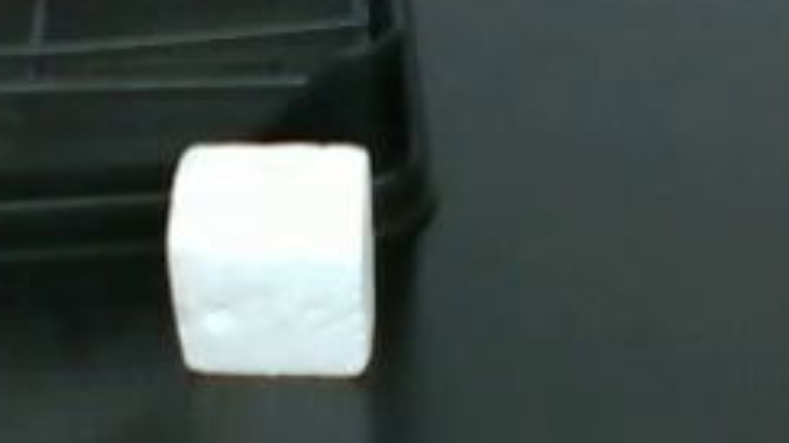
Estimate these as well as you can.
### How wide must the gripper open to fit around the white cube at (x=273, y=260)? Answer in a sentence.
The true width of the white cube at (x=273, y=260) is 3.8 cm.

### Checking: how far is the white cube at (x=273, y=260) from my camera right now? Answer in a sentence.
The white cube at (x=273, y=260) lies at roughly 36.8 cm from the camera.

